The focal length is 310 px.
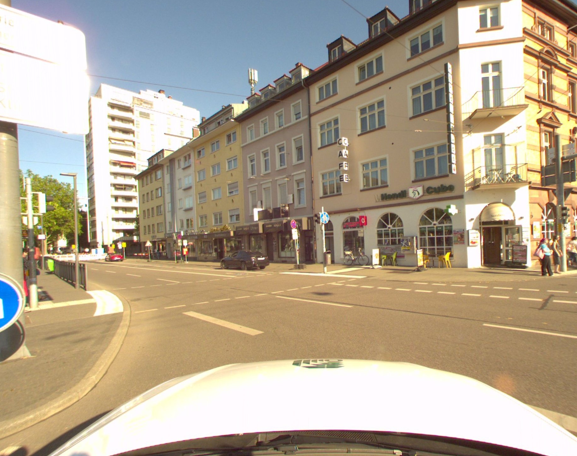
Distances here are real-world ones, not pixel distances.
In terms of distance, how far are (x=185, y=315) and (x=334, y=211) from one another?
56.3ft

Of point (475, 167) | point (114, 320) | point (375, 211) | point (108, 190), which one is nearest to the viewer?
point (114, 320)

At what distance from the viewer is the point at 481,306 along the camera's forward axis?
6446 mm

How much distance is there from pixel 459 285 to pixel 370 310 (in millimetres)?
5019

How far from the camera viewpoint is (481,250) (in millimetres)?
15809

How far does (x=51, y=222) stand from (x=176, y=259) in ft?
40.6

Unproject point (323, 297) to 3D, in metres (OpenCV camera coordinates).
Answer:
(0.99, 1.93, 8.50)

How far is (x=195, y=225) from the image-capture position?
4037 cm

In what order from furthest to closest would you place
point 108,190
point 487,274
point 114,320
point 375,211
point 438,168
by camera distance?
point 108,190 → point 375,211 → point 438,168 → point 487,274 → point 114,320

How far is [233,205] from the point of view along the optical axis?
33.6m

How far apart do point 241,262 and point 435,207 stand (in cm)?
1345

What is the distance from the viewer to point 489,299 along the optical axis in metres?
7.08

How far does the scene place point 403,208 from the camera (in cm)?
1866

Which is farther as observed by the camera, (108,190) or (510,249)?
(108,190)

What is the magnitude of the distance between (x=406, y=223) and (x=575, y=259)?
28.3 ft

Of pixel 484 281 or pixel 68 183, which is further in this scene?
pixel 68 183

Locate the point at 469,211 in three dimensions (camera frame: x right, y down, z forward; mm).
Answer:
(9591, -868, 15594)

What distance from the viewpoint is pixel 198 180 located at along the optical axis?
39454 millimetres

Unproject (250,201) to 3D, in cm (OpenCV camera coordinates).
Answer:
(-367, -257, 3122)

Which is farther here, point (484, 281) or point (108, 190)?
point (108, 190)

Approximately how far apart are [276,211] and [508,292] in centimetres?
2076

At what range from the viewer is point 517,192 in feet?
49.5

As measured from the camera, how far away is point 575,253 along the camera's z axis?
573 inches
